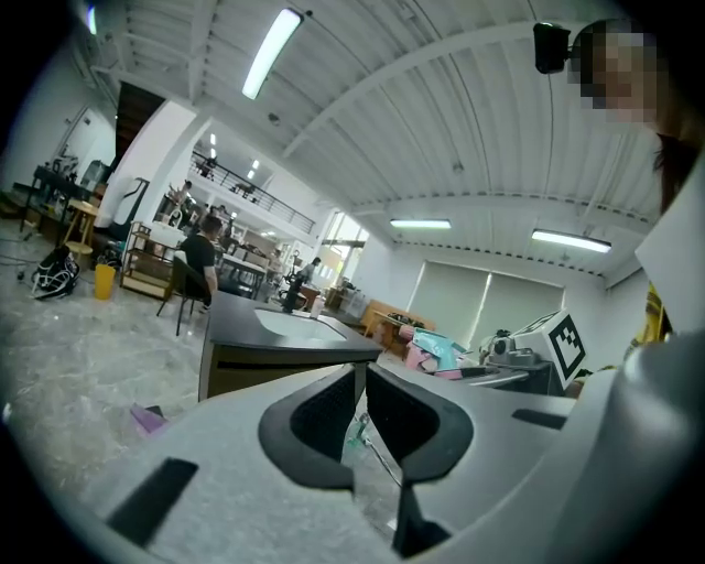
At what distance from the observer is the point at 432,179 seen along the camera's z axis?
6.881ft

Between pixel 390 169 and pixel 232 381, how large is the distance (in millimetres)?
2882

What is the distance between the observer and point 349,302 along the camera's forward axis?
5.102 m

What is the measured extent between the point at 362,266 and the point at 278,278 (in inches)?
109.03

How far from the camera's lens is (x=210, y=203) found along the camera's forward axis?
4841 millimetres

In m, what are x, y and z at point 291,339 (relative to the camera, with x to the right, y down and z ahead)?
(-0.233, 0.201, 0.542)

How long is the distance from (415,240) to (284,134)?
3.879m

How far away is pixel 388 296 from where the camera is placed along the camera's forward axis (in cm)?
489.1

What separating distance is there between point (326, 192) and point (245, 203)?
14.114 ft

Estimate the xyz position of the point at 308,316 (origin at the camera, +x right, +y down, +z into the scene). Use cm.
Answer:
(-30.2, 21.1, 98.6)

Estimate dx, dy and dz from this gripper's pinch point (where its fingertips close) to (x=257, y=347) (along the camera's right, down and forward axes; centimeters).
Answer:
(-28.8, 12.8, 29.4)

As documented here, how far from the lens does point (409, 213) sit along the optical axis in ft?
10.695

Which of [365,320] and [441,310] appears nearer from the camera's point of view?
[441,310]

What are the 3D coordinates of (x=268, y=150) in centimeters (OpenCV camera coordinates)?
(-153.8, -226.1, 220.4)

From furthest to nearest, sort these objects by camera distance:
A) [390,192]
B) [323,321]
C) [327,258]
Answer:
[327,258] > [390,192] > [323,321]

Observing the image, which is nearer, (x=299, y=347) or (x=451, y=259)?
(x=299, y=347)

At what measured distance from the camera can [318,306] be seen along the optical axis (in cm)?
101.0

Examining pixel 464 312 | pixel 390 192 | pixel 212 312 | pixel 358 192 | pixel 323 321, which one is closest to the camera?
pixel 212 312

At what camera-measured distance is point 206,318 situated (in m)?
1.658

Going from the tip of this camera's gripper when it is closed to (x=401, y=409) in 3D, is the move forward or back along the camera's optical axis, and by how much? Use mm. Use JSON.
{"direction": "back", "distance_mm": 42}

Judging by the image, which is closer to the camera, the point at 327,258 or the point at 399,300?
the point at 399,300

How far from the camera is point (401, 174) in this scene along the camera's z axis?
89.26 inches

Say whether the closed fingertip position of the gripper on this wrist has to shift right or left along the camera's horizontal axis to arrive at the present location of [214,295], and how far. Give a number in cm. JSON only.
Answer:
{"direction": "left", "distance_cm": 62.8}

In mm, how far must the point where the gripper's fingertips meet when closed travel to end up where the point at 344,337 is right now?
811

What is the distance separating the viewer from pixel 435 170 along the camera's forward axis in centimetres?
190.6

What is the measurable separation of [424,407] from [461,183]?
2737 mm

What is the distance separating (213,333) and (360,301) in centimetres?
482.5
